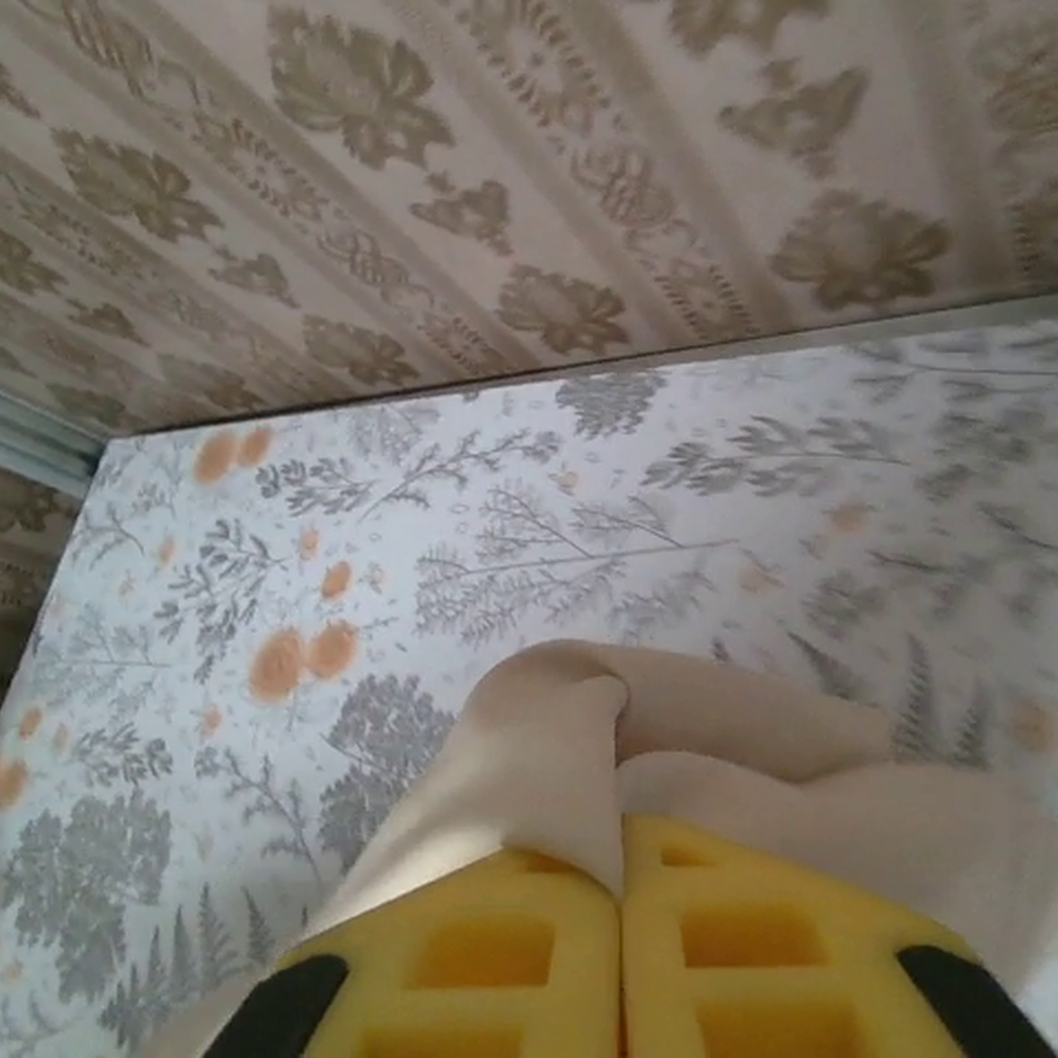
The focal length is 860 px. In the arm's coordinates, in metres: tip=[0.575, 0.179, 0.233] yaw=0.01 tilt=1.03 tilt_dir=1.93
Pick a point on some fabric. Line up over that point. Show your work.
Fabric: pixel (197, 210)
Spot straight below the gripper: (969, 938)
Gap right in the image ≈ -0.243 m
Gap up in the image ≈ 0.302 m
Image right, in the arm's axes = (cos(yaw), sin(yaw)) = (cos(0.01), sin(0.01)) = (1.000, 0.010)
Image up, in the arm's axes = (-sin(yaw), cos(yaw)) = (-0.010, 1.000)
Move = gap right × image right + gap up × image up = -0.243 × (1.000, 0.010) + 0.302 × (-0.010, 1.000) = (-0.246, 0.300) m
New position = tip + move = (0.575, 0.179) + (-0.246, 0.300) = (0.329, 0.479) m
Distance to move = √((-0.246)² + 0.300²) = 0.388 m
Lined up before moving (within 0.02 m)? 0.388 ≥ 0.02, so no
